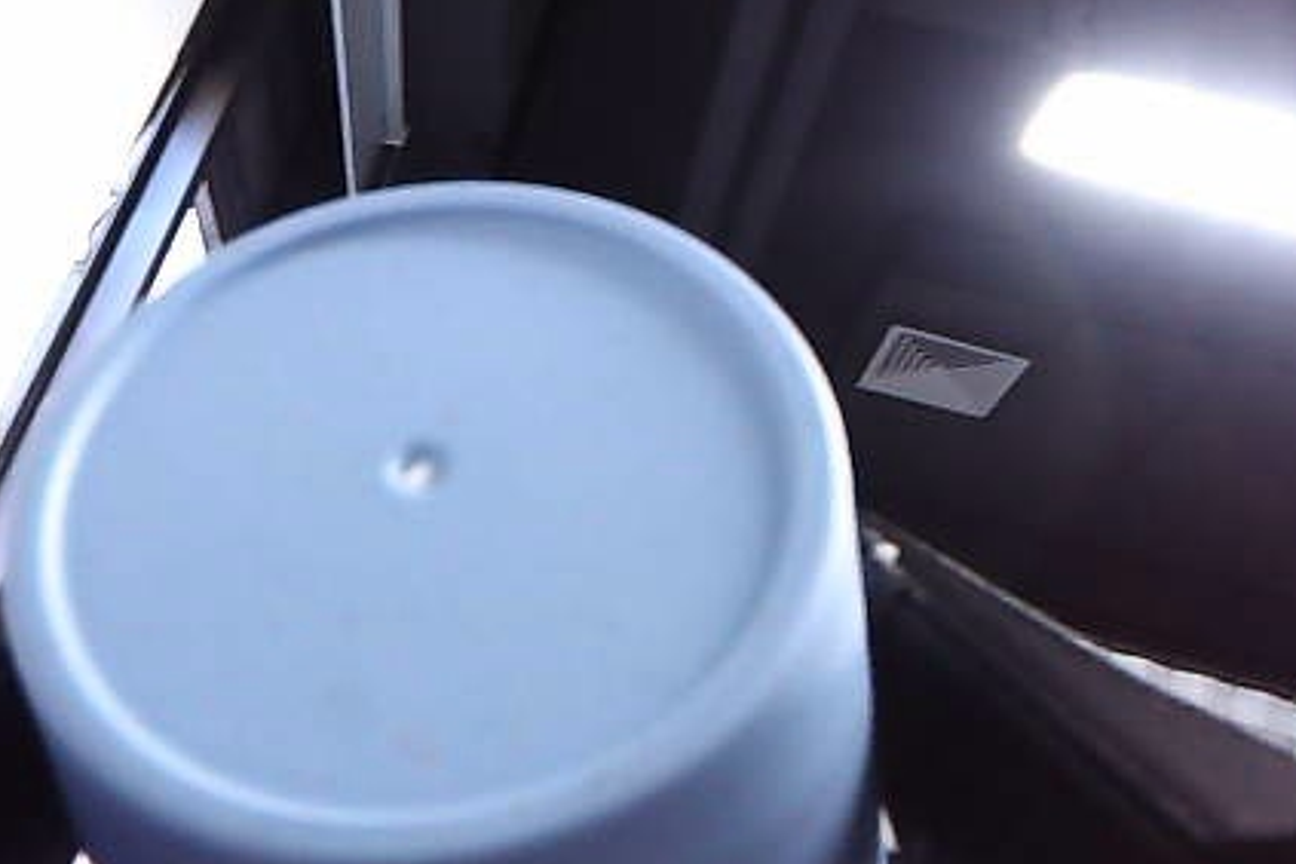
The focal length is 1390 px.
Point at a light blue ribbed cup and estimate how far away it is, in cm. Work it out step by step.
Location: (436, 586)
Opposite edges: (13, 644), (860, 583)
Span in the image = √((860 − 13)² + (644 − 583)²) = 849 px
Actual span ≈ 5.6 cm
Depth = focal length × actual span / span in the image = 1390 × 5.6 / 849 = 9.2 cm
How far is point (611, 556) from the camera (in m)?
0.091
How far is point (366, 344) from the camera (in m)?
0.106
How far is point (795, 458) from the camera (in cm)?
9.4
